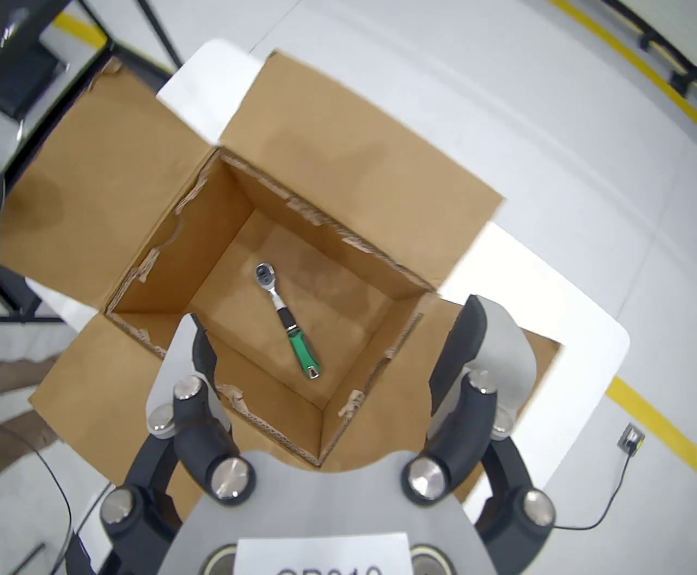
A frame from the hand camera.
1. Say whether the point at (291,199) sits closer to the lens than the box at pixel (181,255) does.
Yes
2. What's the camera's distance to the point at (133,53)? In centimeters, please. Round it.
68
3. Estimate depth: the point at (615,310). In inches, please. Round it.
42
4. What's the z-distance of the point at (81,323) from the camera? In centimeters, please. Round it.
42
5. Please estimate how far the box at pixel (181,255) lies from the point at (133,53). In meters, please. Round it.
0.83
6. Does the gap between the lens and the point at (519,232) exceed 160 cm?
No
